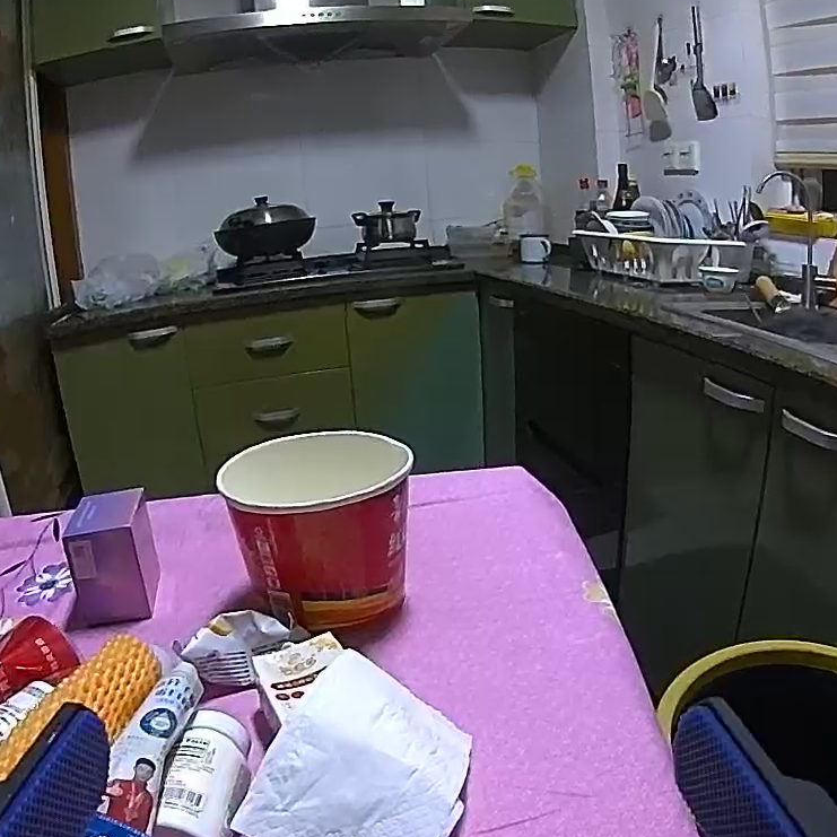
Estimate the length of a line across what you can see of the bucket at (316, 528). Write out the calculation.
Real span ≈ 11.0 cm
Edge pixels: (234, 530), (406, 530)
Span in the image = 406 - 234 = 172 px
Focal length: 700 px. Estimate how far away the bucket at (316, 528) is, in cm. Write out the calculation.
Distance from the camera = focal length * real span / span in the image = 700 * 11.0 / 172 = 44.8 cm
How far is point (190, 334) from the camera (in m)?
1.87
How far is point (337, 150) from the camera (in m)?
2.19
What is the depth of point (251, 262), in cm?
205.9
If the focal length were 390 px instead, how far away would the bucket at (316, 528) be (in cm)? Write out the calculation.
Distance from the camera = focal length * real span / span in the image = 390 * 11.0 / 172 = 24.9 cm
